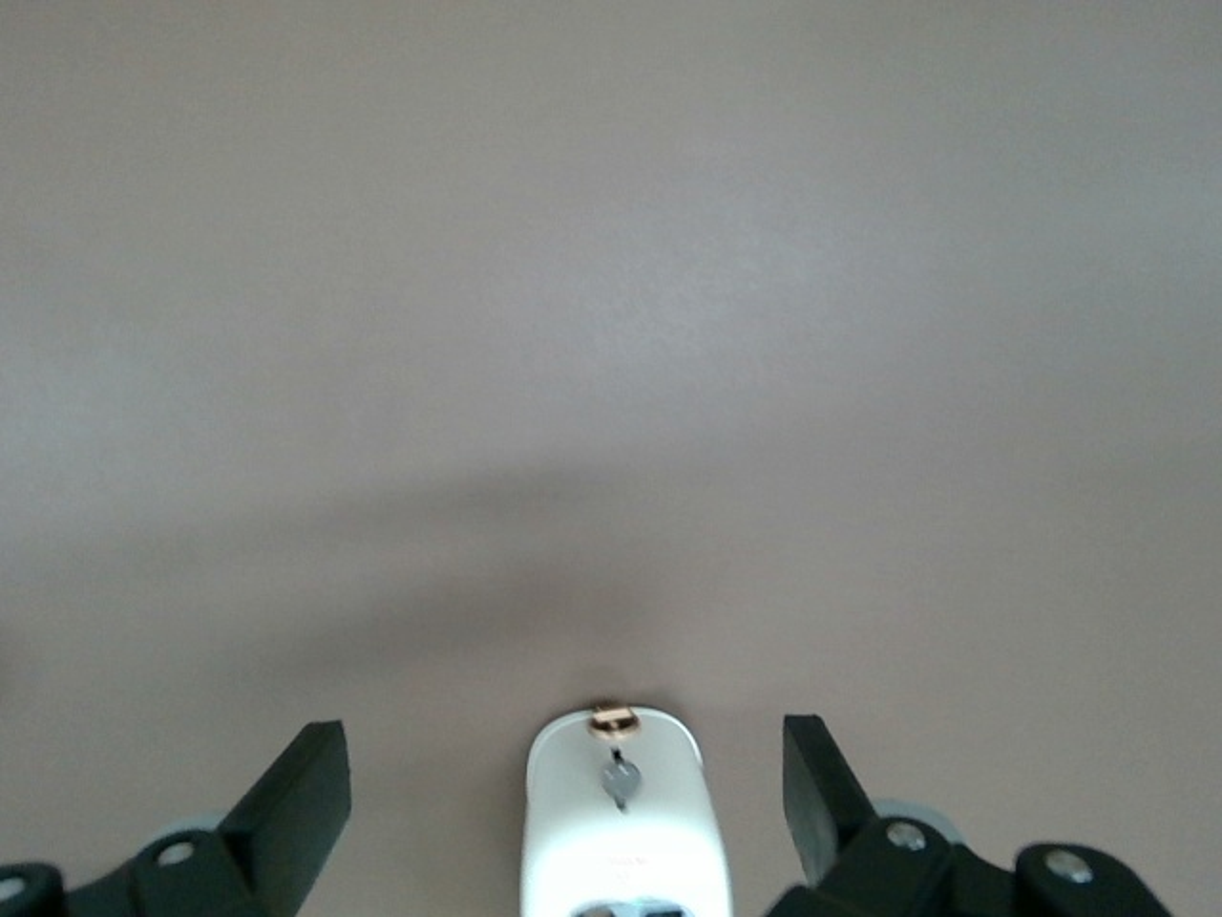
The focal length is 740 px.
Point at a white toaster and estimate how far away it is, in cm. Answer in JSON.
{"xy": [623, 822], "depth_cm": 44.6}
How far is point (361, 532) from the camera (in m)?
0.577
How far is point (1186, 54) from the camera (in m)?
0.556
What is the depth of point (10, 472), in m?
0.562
